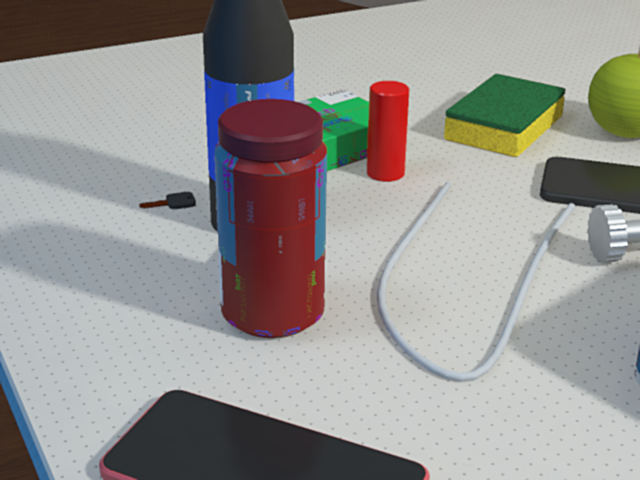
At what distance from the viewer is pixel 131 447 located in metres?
0.550

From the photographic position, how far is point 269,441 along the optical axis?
55.5 cm

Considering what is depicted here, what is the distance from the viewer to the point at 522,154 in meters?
0.880

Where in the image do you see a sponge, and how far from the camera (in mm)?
[504,114], 883 mm

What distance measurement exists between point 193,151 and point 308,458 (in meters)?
0.392

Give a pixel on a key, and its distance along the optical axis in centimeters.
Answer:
[173, 201], 79.5 centimeters

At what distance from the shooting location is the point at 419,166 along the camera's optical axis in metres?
0.858

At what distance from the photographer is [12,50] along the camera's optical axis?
325.1 centimetres

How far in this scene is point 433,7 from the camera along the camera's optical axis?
3.992 ft

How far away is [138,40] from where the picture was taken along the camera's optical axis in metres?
3.340

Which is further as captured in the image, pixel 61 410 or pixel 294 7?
pixel 294 7

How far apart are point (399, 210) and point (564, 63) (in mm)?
360

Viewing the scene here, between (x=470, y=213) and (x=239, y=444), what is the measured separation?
307 mm

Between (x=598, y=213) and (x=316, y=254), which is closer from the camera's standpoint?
(x=316, y=254)

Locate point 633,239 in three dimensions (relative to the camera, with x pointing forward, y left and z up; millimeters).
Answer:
(724, -209, 0)

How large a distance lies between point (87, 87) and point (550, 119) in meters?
0.418

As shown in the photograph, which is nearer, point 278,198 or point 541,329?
point 278,198

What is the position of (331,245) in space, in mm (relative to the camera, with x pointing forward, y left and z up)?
(748, -8, -4)

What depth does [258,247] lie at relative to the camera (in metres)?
0.612
